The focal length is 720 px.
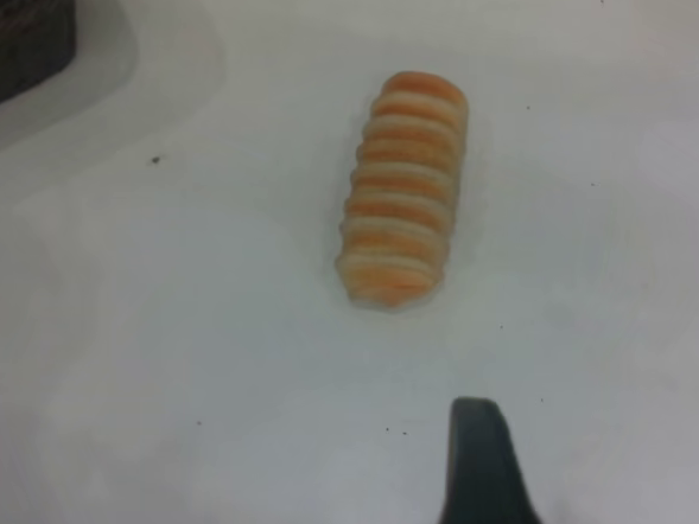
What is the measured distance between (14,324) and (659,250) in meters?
0.39

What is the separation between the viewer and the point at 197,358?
42.1 centimetres

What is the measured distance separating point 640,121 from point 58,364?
0.38 meters

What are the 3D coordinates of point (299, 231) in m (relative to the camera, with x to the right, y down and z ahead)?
(-0.031, -0.019, 0.445)

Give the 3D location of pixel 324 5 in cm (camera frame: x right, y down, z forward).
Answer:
(-1.7, -17.8, 50.3)

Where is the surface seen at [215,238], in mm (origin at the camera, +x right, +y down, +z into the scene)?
(-83, -14, 447)

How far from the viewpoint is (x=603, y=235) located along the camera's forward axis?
17.10 inches

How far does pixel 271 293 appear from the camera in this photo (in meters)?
0.43

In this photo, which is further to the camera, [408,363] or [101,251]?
[101,251]

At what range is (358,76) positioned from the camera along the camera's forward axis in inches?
18.98

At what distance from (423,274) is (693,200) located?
0.582 feet

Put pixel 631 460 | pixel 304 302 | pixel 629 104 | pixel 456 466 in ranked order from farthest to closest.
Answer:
pixel 629 104, pixel 304 302, pixel 631 460, pixel 456 466

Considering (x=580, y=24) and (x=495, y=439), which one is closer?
(x=495, y=439)

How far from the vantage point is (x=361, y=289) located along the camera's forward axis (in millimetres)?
402

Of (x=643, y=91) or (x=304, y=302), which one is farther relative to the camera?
(x=643, y=91)

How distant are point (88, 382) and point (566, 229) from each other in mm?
296

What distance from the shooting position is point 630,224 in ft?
1.43

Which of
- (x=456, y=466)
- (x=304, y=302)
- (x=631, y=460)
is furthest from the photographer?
(x=304, y=302)

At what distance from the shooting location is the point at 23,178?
0.47m

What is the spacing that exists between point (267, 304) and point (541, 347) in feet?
0.53

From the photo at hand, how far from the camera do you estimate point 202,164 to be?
18.33 inches

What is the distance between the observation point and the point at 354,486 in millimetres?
391

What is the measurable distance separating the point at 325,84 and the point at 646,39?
0.21 meters
